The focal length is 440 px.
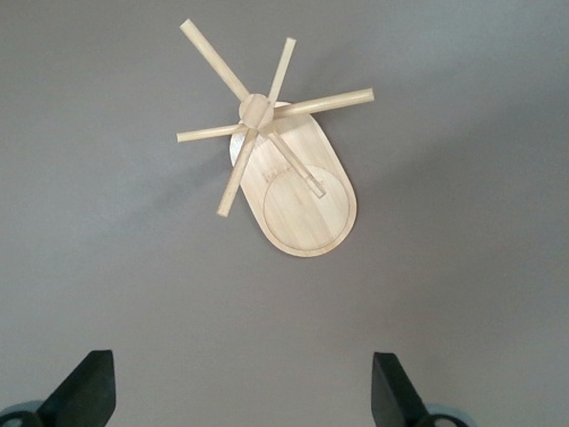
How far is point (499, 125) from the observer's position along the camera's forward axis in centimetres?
60.5

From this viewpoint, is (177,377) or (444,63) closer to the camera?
(444,63)

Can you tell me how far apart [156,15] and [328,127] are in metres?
0.277

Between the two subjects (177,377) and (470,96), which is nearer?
(470,96)

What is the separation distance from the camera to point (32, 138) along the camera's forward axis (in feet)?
1.980

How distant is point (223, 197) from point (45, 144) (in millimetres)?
383

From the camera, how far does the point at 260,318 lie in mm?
644

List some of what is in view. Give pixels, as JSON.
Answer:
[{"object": "rack", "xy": [284, 158]}]

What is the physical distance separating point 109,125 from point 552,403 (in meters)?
0.767

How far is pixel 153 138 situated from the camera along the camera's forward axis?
1.986 ft

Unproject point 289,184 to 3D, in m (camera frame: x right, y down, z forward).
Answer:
(0.006, -0.040, 0.604)

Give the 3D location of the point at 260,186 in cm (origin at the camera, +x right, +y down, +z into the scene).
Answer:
(-3.3, -3.7, 60.5)

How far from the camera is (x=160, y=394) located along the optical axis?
2.164 feet

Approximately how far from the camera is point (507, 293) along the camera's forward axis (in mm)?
640

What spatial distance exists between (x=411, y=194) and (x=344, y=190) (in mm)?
96

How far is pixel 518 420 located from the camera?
0.669 meters

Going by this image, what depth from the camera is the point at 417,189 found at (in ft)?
2.024
